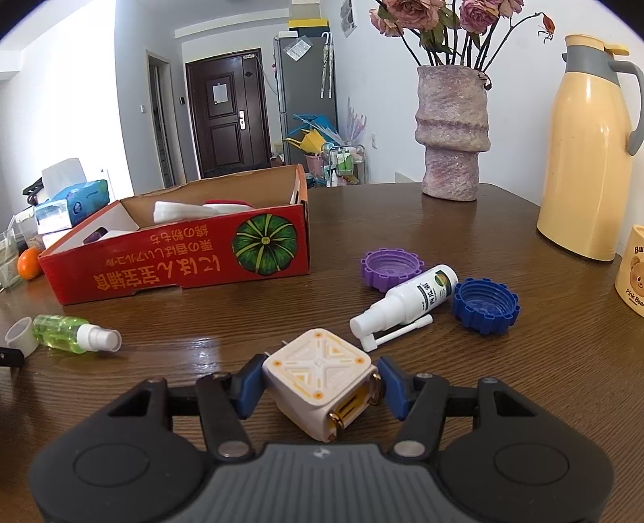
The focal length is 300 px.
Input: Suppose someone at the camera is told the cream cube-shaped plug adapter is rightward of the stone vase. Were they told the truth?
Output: No
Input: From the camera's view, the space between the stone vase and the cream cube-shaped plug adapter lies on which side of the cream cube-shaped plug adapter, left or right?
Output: Right
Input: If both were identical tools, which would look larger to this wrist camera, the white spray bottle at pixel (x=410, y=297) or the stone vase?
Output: The white spray bottle
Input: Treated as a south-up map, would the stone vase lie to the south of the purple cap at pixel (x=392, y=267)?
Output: Yes
